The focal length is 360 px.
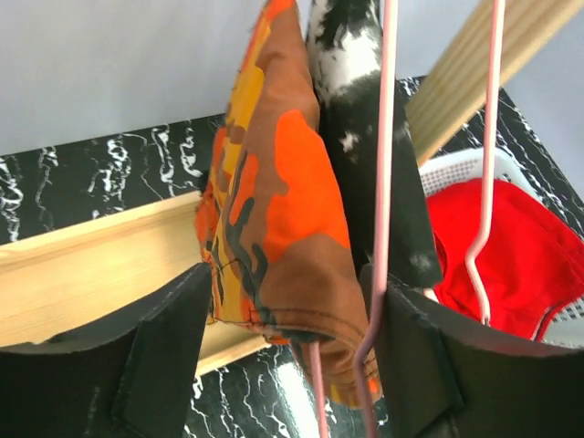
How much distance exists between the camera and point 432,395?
76mm

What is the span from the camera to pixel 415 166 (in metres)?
0.232

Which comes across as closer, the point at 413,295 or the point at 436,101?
the point at 413,295

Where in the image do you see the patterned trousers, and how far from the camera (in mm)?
(274, 210), 204 mm

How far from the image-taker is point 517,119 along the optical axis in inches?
30.77

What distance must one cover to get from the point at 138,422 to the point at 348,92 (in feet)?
0.725

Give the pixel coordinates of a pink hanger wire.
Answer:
(380, 228)

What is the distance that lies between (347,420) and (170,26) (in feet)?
1.859

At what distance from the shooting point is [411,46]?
0.670m

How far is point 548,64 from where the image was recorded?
73.7 centimetres

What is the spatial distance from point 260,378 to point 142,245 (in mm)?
250

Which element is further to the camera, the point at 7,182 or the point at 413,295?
the point at 7,182

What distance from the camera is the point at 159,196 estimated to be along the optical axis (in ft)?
1.814

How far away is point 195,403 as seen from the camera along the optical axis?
1.501ft

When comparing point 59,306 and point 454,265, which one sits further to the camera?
point 454,265

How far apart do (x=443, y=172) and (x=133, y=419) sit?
22.97 inches

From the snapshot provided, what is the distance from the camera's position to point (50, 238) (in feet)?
1.474

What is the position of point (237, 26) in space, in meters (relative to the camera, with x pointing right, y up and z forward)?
(-0.075, 0.265, 0.478)

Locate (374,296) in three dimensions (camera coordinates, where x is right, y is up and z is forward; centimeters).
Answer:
(2.9, -2.6, 12.5)
